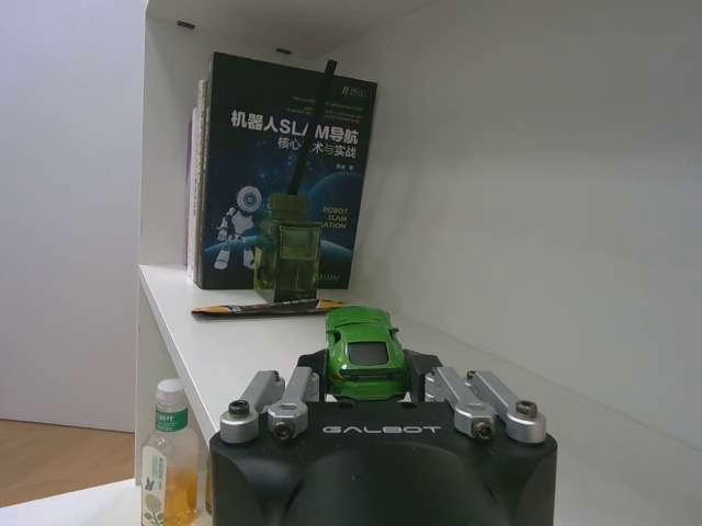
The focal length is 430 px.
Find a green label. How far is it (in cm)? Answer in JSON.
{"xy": [167, 421], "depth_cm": 54.9}
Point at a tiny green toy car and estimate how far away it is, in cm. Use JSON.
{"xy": [366, 369], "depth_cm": 18.7}
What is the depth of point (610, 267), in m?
0.279
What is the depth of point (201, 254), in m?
0.488
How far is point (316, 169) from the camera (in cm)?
51.4
